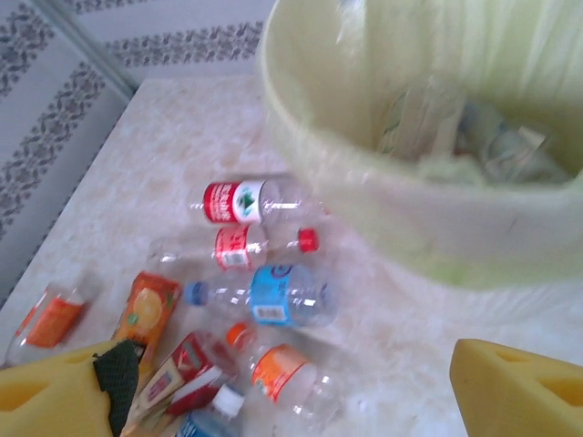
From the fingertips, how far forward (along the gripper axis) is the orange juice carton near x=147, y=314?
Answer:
29.5 centimeters
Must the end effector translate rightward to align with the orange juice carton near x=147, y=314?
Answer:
No
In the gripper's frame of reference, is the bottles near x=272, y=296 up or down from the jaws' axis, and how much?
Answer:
16.7 centimeters down
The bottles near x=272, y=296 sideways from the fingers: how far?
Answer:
2.0 centimeters left
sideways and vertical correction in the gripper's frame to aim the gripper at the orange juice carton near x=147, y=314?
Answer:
18.6 centimeters left / 23.5 centimeters down
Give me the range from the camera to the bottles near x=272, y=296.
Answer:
38.6 centimeters
